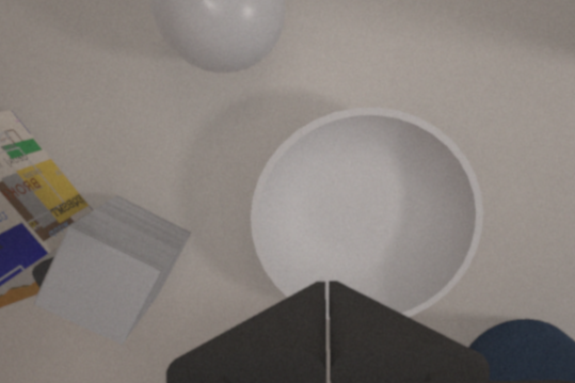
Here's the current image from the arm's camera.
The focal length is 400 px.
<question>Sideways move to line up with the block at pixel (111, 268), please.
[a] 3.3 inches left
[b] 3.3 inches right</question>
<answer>a</answer>
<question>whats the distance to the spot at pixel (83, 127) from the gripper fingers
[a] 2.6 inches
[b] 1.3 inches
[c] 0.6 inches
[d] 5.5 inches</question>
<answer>d</answer>
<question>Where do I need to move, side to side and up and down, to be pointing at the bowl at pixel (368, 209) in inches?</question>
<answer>0.8 inches right, 0.0 inches up.</answer>
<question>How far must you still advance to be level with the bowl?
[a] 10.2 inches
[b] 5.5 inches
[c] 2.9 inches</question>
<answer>c</answer>
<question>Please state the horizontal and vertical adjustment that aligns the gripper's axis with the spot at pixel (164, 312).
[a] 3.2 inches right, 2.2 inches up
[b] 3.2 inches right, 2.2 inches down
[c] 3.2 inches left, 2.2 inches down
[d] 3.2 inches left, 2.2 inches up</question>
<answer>c</answer>
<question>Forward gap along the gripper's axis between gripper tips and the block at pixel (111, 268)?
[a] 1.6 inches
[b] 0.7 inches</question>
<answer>a</answer>
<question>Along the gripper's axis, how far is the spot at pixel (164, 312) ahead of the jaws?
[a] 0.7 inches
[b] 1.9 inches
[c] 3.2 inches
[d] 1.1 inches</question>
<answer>c</answer>
